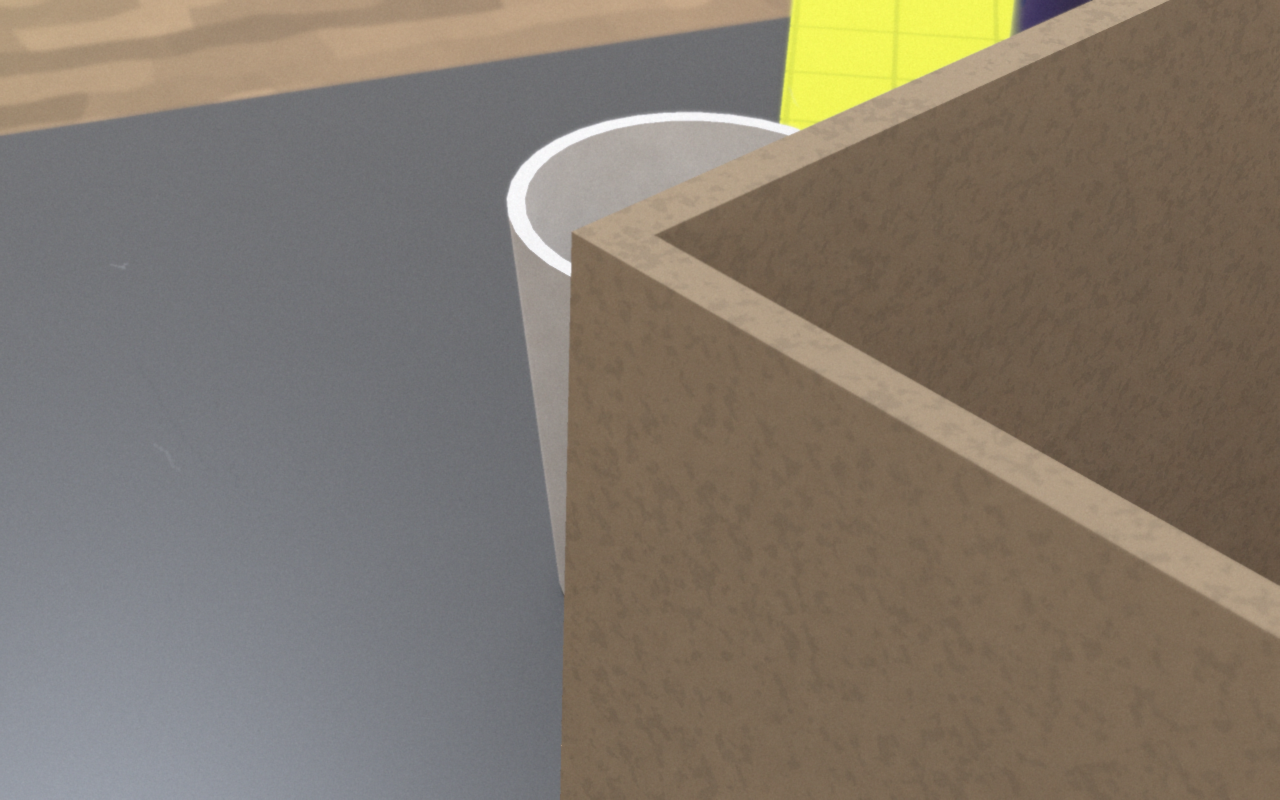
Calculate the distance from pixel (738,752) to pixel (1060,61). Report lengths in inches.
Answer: The Euclidean distance from pixel (738,752) to pixel (1060,61) measures 3.6 in.
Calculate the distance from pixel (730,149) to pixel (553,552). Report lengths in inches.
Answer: The Euclidean distance from pixel (730,149) to pixel (553,552) measures 3.3 in.
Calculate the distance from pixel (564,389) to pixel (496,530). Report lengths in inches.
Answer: The Euclidean distance from pixel (564,389) to pixel (496,530) measures 2.6 in.
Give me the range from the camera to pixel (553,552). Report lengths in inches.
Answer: The scene depth at pixel (553,552) is 20.9 in.
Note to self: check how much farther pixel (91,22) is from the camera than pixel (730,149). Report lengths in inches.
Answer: From the viewpoint, pixel (91,22) is farther than pixel (730,149) by approximately 73.3 in.
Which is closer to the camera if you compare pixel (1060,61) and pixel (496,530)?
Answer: The nearer to the camera, of pixel (1060,61) and pixel (496,530), is pixel (1060,61).
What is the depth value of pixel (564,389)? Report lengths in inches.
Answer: The distance from the camera to pixel (564,389) is 18.9 in.
